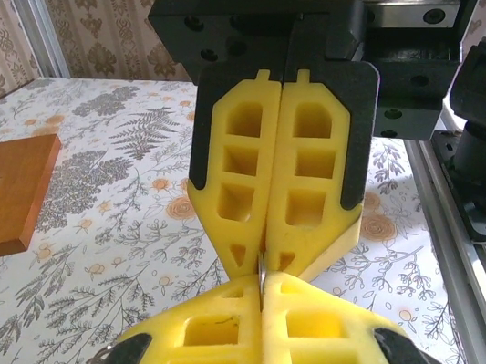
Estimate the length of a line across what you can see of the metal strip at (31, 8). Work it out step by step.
Real size ≈ 5.7 cm
Opposite edges: (17, 14), (45, 3)
Apparent size = sqrt((45 - 17)^2 + (14 - 3)^2) = 30 px
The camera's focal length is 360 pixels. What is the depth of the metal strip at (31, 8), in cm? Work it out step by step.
Depth = focal length * real size / apparent size = 360 * 5.7 / 30 = 68.4 cm
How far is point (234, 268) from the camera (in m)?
0.100
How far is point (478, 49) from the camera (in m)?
0.330
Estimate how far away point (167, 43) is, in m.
0.127
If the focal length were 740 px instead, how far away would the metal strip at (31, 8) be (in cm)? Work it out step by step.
Depth = focal length * real size / apparent size = 740 * 5.7 / 30 = 140.6 cm
